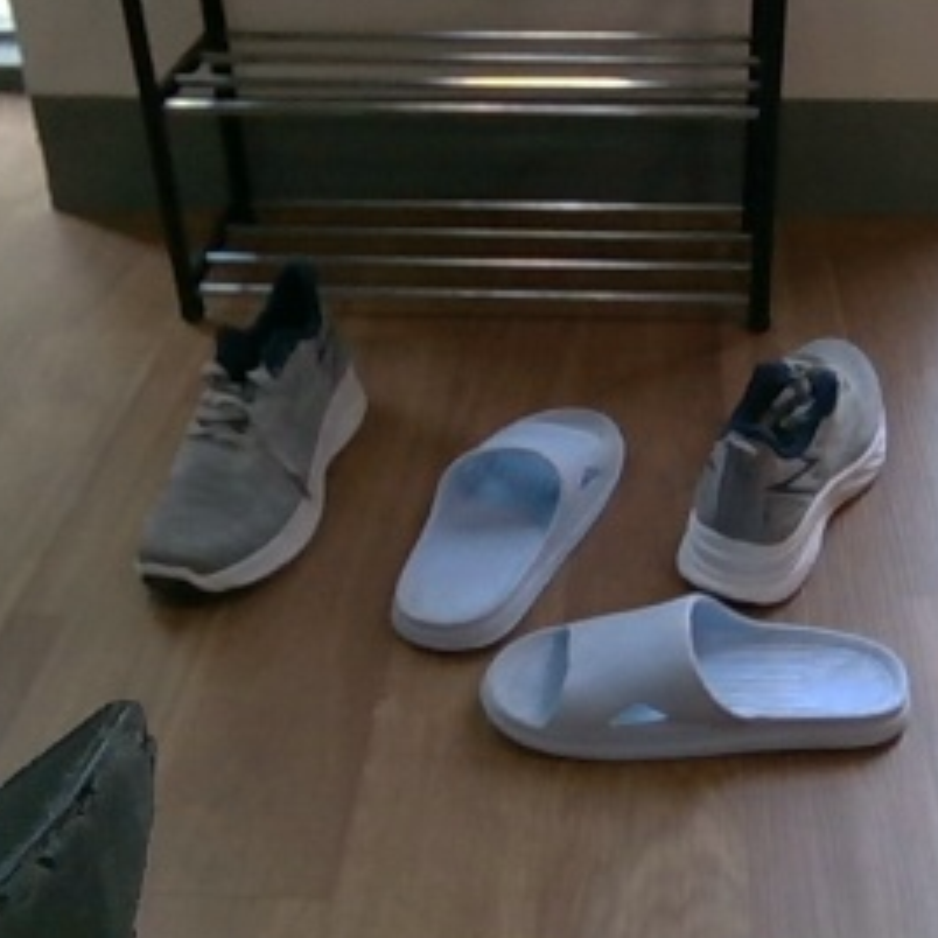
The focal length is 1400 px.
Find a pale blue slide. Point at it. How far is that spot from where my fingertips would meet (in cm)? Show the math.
Where the fingertips would meet: at (730, 753), depth ≈ 10.0 cm
Pale blue slide: at (509, 523), depth ≈ 92.7 cm
Ahead = object depth − fingertip depth = 92.7 − 10.0 = 82.7 cm
Right of the fingertips ≈ -8.2 cm
Down from the fingertips ≈ 3.3 cm
Distance = √(ahead² + right² + down²) = √(82.7² + (-8.2)² + 3.3²) = 83.2 cm
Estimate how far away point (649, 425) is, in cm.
108.0
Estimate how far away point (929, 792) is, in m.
0.773
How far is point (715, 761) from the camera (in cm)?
79.2
